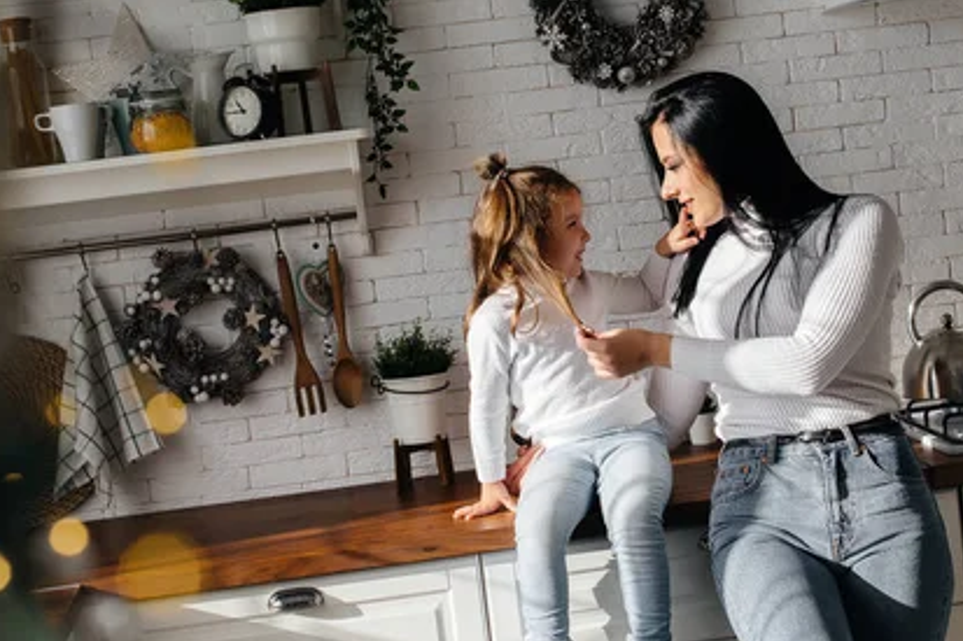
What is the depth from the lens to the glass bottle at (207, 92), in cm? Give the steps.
Edges: (209, 50), (209, 144)
Physical size across the line of sight ≈ 20.0 cm
Apparent size = 144 - 50 = 94 px
Focal length ≈ 1660 px
Distance from the camera = focal length × physical size / apparent size = 1660 × 20.0 / 94 = 353.2 cm
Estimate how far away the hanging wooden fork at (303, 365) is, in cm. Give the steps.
Edges: (277, 237), (304, 418)
Physical size across the line of sight ≈ 40.4 cm
Apparent size = √((304 - 277)² + (418 - 237)²) = 183 px
Distance from the camera = focal length × physical size / apparent size = 1660 × 40.4 / 183 = 366.5 cm
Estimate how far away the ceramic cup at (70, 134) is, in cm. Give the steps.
Edges: (33, 123), (107, 123)
Physical size across the line of sight ≈ 15.0 cm
Apparent size = 107 - 33 = 74 px
Distance from the camera = focal length × physical size / apparent size = 1660 × 15.0 / 74 = 336.5 cm
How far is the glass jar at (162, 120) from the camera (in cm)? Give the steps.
Edges: (129, 127), (193, 127)
Physical size across the line of sight ≈ 13.1 cm
Apparent size = 193 - 129 = 64 px
Distance from the camera = focal length × physical size / apparent size = 1660 × 13.1 / 64 = 339.8 cm
